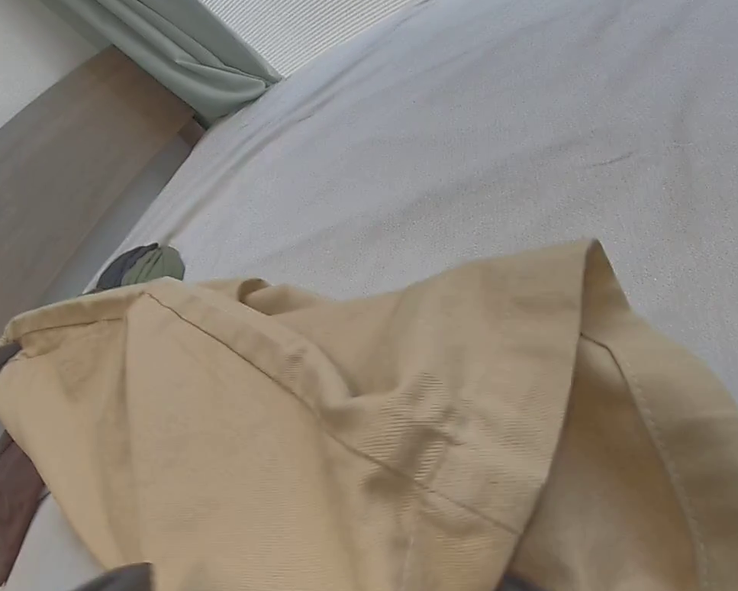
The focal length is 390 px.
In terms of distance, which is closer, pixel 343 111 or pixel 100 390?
pixel 100 390

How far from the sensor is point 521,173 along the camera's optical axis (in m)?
0.23

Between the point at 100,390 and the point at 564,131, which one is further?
the point at 564,131

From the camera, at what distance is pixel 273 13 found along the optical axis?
1102 mm

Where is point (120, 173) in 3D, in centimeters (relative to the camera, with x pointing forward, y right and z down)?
(103.9, -72.7, -39.4)

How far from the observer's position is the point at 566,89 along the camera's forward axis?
268 mm

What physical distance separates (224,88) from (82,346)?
3.892 feet

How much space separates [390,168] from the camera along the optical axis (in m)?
0.33

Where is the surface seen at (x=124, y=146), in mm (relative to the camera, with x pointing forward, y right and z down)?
(1067, -734, -491)

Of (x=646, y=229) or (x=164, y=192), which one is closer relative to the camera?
(x=646, y=229)

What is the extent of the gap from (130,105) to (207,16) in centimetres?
37.4

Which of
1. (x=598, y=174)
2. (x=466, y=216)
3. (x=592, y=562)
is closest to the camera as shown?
(x=592, y=562)

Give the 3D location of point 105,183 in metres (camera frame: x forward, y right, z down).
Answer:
(0.991, -0.748, -0.355)

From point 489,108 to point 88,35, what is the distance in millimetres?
1446

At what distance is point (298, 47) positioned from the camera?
118.2 centimetres

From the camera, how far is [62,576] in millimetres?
216

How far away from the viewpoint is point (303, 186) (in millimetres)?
417

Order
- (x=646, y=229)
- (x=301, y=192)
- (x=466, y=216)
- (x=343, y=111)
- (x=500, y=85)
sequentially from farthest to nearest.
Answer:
(x=343, y=111), (x=301, y=192), (x=500, y=85), (x=466, y=216), (x=646, y=229)

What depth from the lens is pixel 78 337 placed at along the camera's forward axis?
232 millimetres

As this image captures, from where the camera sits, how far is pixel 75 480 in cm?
16.0

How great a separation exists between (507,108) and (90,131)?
1.20 meters

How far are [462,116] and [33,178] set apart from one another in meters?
1.09

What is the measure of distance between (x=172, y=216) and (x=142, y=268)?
0.819 ft
